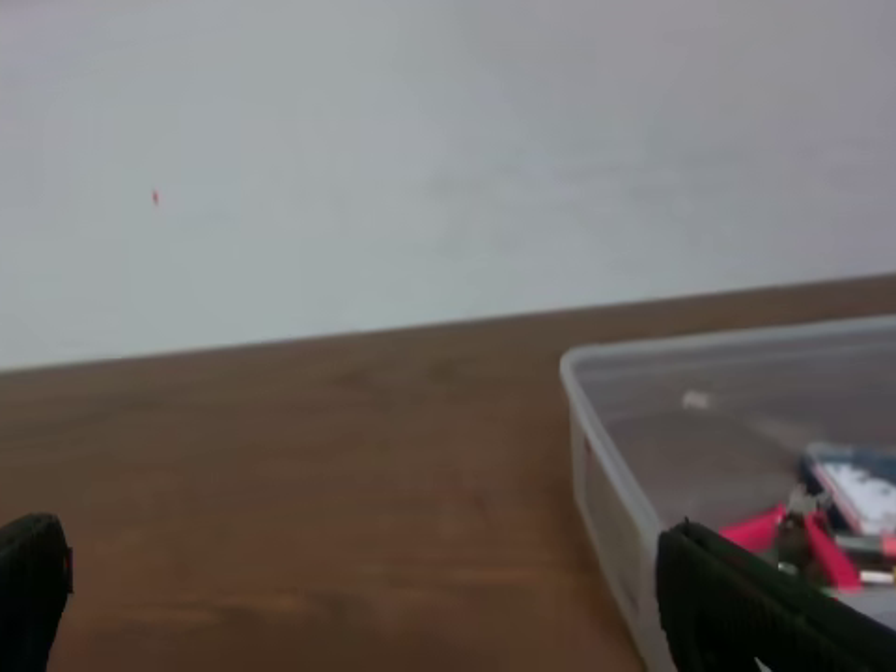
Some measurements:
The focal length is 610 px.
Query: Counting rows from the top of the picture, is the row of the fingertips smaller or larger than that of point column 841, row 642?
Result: The row number is smaller for the fingertips.
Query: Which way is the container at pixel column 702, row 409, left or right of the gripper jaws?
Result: I'd say right.
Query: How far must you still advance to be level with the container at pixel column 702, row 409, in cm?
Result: 23.6 centimetres along the approach axis.
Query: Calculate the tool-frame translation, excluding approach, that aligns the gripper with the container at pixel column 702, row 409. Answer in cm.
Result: You'd move 20.3 centimetres to the right and 12.6 centimetres down.
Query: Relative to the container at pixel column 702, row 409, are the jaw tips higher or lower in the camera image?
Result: In the camera image, the jaw tips appear lower than the container at pixel column 702, row 409.
